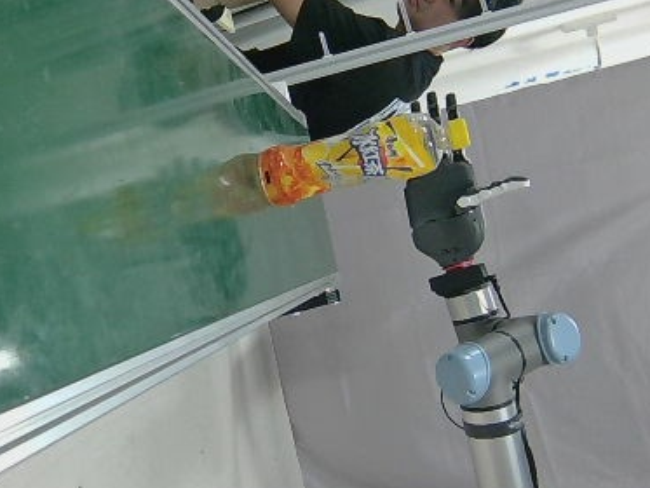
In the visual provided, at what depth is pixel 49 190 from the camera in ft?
1.102

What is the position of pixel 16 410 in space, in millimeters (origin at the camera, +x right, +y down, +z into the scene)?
(-109, 59, 274)

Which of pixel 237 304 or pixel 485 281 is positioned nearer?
pixel 237 304

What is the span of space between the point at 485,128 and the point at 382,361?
1.655 feet

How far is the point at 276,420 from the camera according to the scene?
1.559 meters

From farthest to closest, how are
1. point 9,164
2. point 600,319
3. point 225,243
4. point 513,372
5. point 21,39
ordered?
point 600,319
point 513,372
point 225,243
point 21,39
point 9,164

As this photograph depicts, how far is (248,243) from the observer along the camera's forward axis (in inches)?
29.05

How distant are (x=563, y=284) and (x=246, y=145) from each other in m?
0.952

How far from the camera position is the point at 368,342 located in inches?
65.17

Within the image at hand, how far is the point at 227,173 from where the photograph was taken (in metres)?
0.703

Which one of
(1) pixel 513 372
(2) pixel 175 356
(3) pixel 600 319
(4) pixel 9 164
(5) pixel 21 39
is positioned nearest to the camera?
(4) pixel 9 164

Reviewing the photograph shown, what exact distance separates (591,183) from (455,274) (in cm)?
47.3

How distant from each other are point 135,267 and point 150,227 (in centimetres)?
4.6

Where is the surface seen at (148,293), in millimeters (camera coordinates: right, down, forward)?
(-97, 27, 436)

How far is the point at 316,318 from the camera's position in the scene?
166.8cm

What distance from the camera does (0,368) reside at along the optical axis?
0.883 feet

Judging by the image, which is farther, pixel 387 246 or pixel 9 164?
pixel 387 246

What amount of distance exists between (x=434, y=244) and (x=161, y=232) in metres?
0.824

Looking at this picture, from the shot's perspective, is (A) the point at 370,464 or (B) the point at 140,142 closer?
(B) the point at 140,142

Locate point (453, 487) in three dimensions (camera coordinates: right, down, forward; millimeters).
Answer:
(256, 487, 1640)

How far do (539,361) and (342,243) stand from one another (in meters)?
0.585

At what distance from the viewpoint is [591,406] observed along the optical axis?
158.1 cm

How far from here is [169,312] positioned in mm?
464
